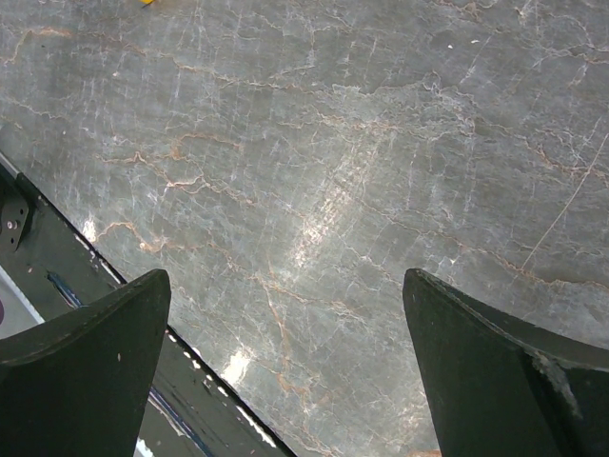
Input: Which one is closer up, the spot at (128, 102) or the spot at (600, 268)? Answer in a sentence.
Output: The spot at (600, 268) is closer to the camera.
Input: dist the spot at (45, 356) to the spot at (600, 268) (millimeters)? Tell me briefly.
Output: About 254 mm apart.
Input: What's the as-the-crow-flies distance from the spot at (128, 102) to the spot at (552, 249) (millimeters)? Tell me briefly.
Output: About 355 mm apart.
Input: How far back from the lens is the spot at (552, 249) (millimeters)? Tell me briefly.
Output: Depth: 232 mm.
